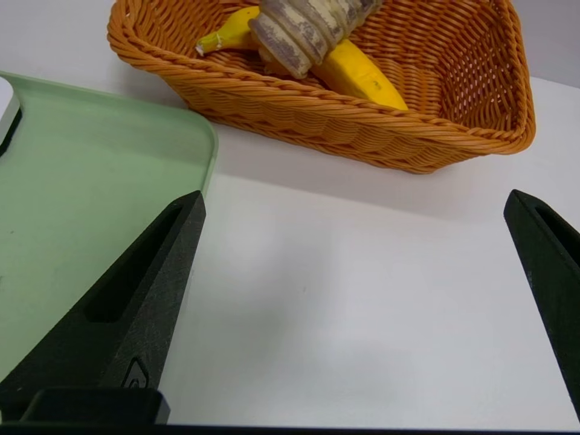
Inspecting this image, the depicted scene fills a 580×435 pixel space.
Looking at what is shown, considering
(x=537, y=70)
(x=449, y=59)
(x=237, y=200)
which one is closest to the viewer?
(x=237, y=200)

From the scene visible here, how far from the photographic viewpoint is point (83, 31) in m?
0.36

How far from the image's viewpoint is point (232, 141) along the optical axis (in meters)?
0.33

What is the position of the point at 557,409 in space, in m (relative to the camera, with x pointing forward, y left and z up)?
(0.257, -0.186, -0.134)

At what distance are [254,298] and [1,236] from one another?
0.17m

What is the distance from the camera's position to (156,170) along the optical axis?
303 millimetres

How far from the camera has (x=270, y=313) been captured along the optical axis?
266 mm

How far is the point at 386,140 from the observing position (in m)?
0.28

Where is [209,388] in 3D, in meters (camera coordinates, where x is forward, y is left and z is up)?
(0.240, 0.048, -0.104)

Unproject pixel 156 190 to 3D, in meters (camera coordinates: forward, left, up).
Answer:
(0.295, 0.097, 0.020)

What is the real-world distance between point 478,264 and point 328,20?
0.732 feet

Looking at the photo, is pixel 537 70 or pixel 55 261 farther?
pixel 537 70

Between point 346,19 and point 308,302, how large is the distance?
0.22m

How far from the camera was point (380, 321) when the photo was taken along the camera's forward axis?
0.27 m

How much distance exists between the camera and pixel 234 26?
13.25 inches

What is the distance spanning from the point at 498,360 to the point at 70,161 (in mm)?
342

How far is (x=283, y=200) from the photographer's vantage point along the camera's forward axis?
12.15 inches

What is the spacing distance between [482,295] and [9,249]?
0.33 meters

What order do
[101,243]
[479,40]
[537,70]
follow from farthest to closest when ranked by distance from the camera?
[537,70] → [479,40] → [101,243]

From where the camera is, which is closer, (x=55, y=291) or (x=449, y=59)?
(x=55, y=291)

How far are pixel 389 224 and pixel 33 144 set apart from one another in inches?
10.78

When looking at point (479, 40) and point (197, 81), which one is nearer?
point (197, 81)

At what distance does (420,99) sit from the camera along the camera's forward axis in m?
0.37
